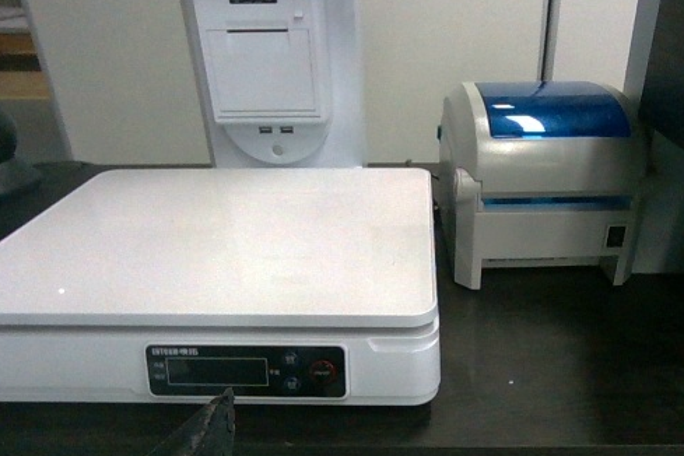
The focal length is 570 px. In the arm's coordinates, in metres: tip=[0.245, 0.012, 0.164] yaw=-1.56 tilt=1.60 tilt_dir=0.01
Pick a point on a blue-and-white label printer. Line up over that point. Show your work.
Blue-and-white label printer: pixel (543, 181)
Where the gripper would land: below the image
Offset right in the image ≈ 0.106 m
Offset up in the image ≈ 0.403 m
Image right, in the arm's axes = (cos(yaw), sin(yaw)) = (cos(-1.56), sin(-1.56)) = (0.011, -1.000)
Image up, in the arm's axes = (-sin(yaw), cos(yaw)) = (1.000, 0.011)
Move = offset right · image right + offset up · image up = 0.106 · (0.011, -1.000) + 0.403 · (1.000, 0.011) = (0.404, -0.102) m
Goal = tip + move = (0.245, 0.012) + (0.404, -0.102) = (0.649, -0.090) m
Length of the move = √(0.404² + (-0.102)²) = 0.417 m
Already lined up (within 0.02 m)? 0.417 ≥ 0.02, so no
